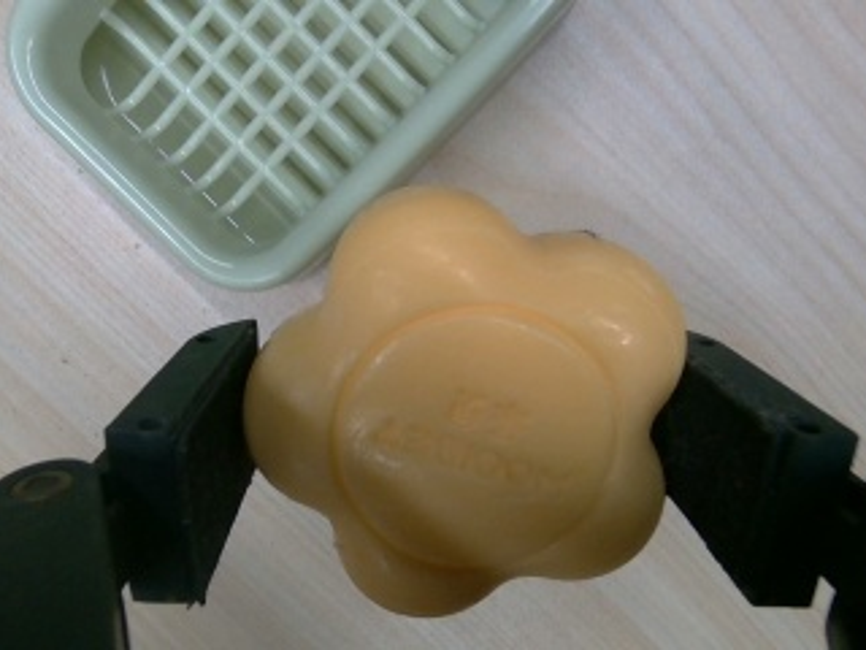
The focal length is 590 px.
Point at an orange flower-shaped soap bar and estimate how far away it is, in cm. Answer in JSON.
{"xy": [458, 391], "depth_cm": 7.3}
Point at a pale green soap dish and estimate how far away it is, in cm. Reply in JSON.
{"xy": [247, 112], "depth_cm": 14.8}
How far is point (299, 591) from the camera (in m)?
0.193
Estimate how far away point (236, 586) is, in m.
0.193
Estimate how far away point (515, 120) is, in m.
0.157
